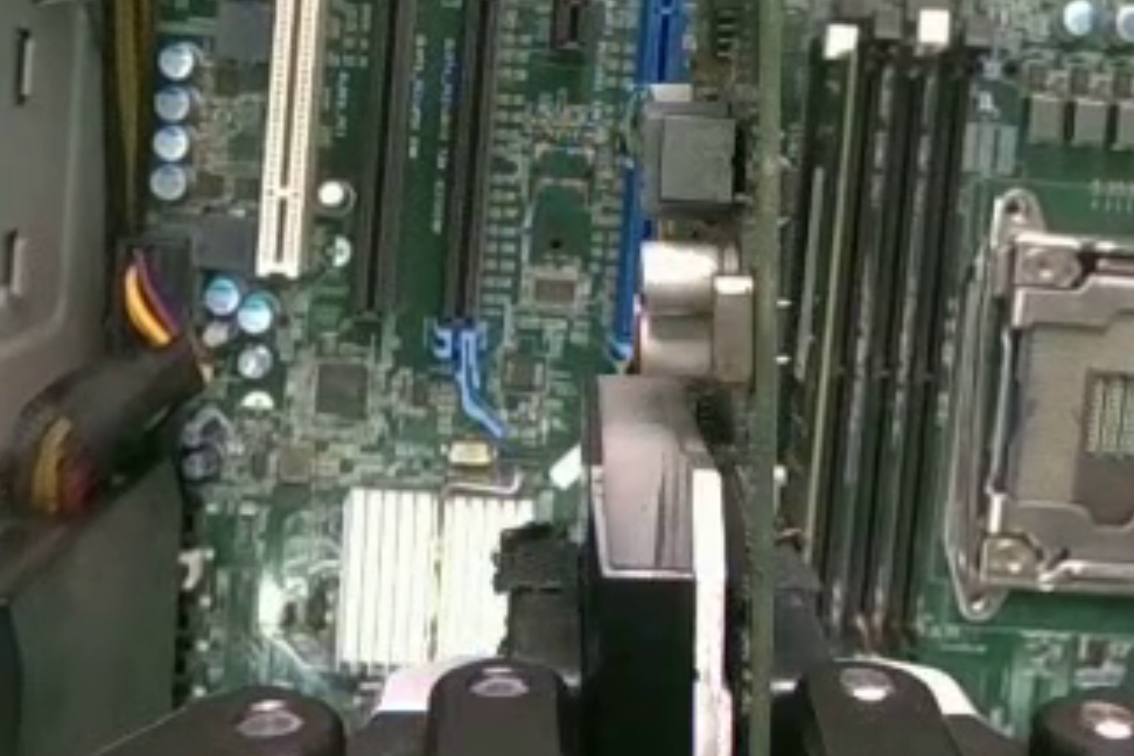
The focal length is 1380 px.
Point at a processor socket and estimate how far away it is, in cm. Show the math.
Position in the image: (1118, 358)
Opposite edges: (1101, 592), (1127, 243)
Apparent size = sqrt((1127 - 1101)^2 + (592 - 243)^2) = 350 px
True size: about 8.3 cm
Depth = focal length * true size / apparent size = 1380 * 8.3 / 350 = 32.7 cm
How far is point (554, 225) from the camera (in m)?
0.32
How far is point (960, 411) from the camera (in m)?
0.32
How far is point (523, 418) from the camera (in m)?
0.32
